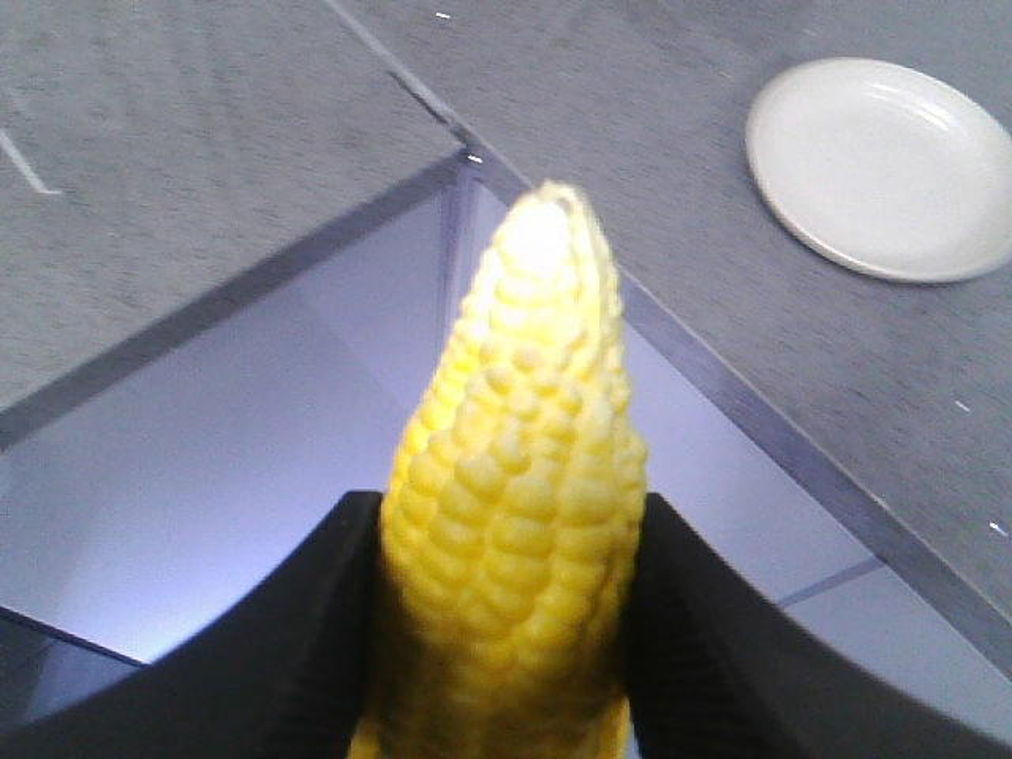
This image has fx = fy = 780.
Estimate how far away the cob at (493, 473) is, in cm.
10.6
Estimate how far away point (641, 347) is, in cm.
56.1
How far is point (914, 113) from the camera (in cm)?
62.3
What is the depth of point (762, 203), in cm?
58.3
